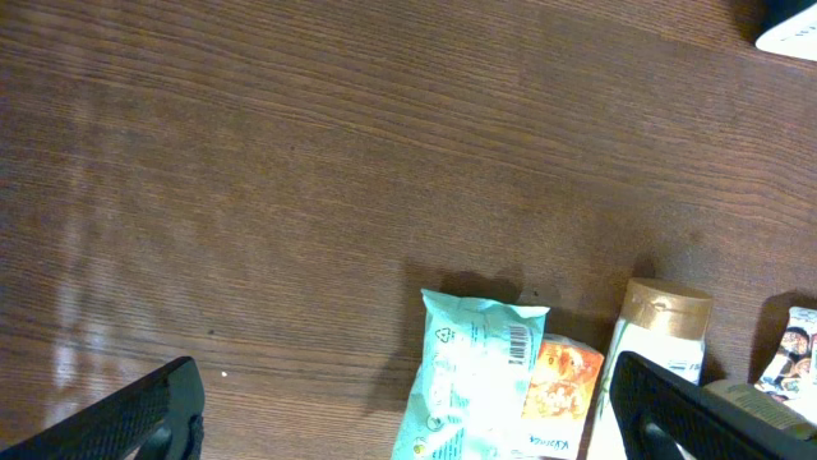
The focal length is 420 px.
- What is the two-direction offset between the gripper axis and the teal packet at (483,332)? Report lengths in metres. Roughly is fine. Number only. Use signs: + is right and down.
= 0.04, 0.09
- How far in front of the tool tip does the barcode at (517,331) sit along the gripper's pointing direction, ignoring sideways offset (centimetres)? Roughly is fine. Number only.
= 13
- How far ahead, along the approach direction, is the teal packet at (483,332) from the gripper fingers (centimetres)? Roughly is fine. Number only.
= 12
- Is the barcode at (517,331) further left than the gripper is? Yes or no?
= No
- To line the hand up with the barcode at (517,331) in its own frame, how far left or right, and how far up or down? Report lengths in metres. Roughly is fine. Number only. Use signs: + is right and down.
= 0.07, 0.09
